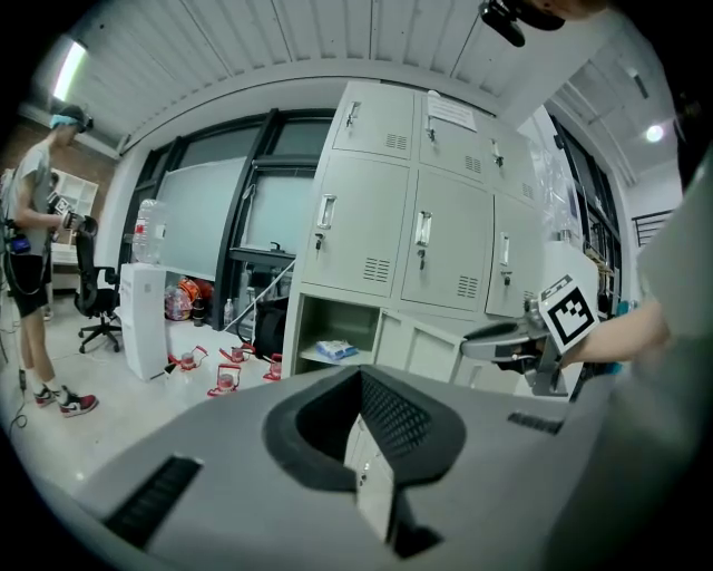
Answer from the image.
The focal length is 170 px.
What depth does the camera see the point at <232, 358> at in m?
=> 0.721 m.
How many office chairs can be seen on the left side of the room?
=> One chair.
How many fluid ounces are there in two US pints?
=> Two US pints contain 32 US fluid ounces.
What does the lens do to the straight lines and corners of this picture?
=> The wide fisheye lens bends straight lines into curves and leaves the corners black.
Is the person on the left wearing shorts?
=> Yes, dark shorts.
